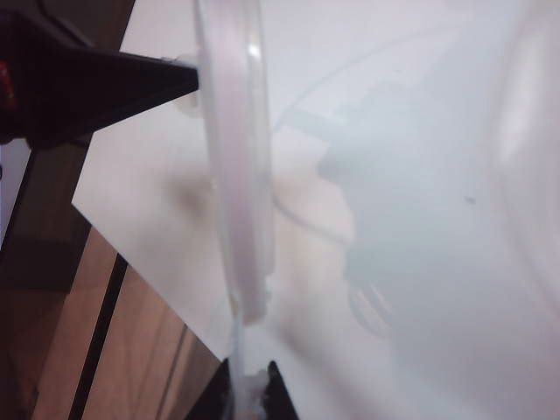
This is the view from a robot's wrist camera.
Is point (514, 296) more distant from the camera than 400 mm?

no

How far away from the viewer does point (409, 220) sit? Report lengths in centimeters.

Estimated at 20.6 cm.

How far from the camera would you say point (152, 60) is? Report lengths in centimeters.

Depth: 19.9 cm.

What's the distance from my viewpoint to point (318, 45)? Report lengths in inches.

I'd estimate 11.1 in.

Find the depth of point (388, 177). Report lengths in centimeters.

That's 21.9 cm.

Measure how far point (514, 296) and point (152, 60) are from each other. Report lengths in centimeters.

Roughly 19.8 cm in a straight line.

